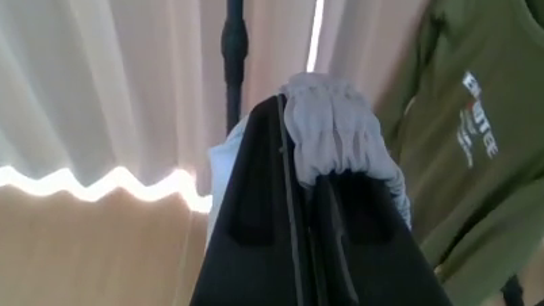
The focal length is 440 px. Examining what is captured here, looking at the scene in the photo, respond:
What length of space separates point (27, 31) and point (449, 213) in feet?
2.497

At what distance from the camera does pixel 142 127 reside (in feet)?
3.307

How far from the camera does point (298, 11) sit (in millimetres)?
706

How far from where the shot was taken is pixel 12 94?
0.936m

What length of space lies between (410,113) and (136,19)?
0.514 meters

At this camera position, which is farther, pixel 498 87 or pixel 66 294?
pixel 66 294

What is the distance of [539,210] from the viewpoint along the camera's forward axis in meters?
0.383

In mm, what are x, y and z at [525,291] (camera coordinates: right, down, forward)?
(649, 354, 1148)

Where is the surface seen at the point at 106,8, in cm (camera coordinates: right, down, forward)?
(-28.0, -24.5, 72.4)

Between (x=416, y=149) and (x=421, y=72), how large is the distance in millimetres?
148

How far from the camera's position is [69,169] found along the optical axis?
47.53 inches

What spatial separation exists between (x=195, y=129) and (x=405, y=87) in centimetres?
47.6

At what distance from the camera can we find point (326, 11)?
27.86 inches

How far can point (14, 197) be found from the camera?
4.186 feet

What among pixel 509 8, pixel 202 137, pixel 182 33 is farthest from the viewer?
pixel 202 137

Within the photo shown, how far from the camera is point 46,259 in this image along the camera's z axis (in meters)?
1.182

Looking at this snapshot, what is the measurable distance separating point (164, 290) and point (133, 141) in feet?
1.307

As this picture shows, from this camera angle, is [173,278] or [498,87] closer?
[498,87]

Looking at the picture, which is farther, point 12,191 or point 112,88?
point 12,191

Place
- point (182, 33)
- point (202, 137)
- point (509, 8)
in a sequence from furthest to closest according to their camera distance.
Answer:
point (202, 137), point (182, 33), point (509, 8)

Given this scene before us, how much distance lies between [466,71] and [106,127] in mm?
793

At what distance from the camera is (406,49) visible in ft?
2.592

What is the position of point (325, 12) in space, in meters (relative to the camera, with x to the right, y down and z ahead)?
(0.088, -0.230, 0.710)
